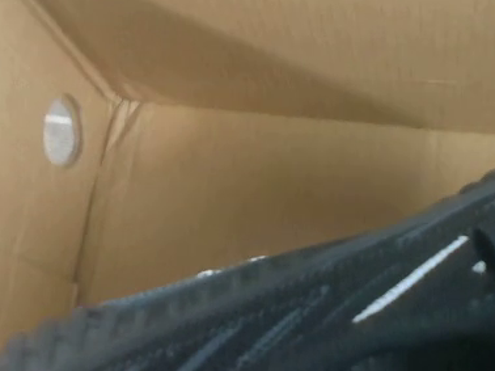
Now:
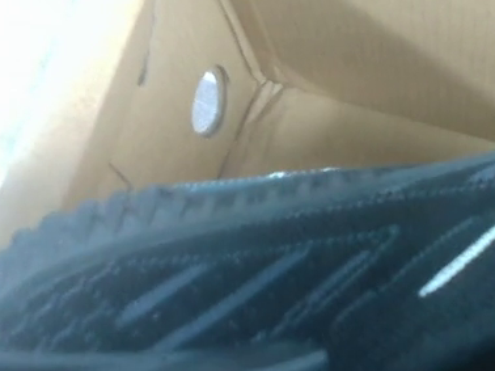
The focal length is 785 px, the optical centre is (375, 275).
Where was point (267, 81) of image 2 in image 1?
[123, 101]
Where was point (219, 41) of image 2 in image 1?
[58, 70]
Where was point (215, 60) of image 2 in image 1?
[60, 89]
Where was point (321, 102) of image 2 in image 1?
[180, 113]
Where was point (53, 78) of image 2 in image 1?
out of view
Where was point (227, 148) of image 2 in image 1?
[93, 174]
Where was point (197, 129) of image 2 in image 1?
[54, 161]
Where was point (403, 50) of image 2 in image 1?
[240, 49]
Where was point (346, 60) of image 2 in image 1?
[190, 68]
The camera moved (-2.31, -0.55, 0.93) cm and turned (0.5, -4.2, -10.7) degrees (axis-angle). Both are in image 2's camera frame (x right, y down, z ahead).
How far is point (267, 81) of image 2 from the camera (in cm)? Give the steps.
Match in image 1: (123, 101)
Lens distortion: small
With the camera's turn undone = (123, 101) rotated by (-0.5, 4.2, 10.7) degrees = (220, 74)
Shift in x = 220 - 267 = -47 px
Pixels from centre = 220 - 375 = -155 px
Depth = (focal length * move right - pixels from centre * move ahead) / shift = (785 * (-2.31) - (-155) * 0.93) / (-47) = (-1813.35 - (-144.15)) / (-47) = -1669.2 / (-47) = 35.5 cm
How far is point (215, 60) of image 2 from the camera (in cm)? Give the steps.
Match in image 1: (60, 89)
Lens distortion: small
With the camera's turn undone = (60, 89) rotated by (-0.5, 4.2, 10.7) degrees = (163, 52)
Shift in x = 163 - 215 = -52 px
Pixels from centre = 163 - 375 = -212 px
Depth = (focal length * move right - pixels from centre * move ahead) / shift = (785 * (-2.31) - (-212) * 0.93) / (-52) = (-1813.35 - (-197.16)) / (-52) = -1616.19 / (-52) = 31.1 cm
